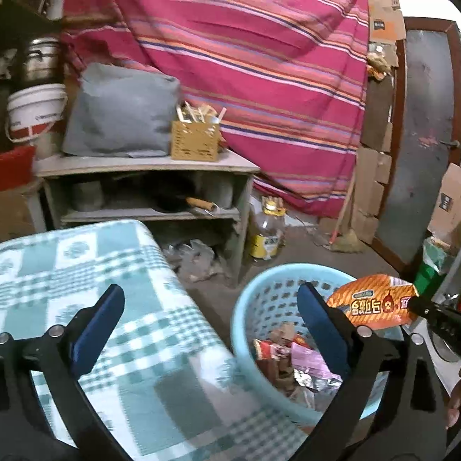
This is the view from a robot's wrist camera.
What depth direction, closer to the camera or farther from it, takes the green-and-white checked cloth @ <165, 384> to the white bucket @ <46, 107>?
farther
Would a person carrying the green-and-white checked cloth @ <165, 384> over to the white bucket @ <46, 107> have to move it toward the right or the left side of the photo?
left
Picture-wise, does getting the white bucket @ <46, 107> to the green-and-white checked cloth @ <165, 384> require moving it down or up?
down
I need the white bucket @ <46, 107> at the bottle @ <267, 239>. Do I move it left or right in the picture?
right
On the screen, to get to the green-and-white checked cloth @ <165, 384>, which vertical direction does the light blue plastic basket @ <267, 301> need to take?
down
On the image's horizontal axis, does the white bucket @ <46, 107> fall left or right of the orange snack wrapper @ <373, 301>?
left
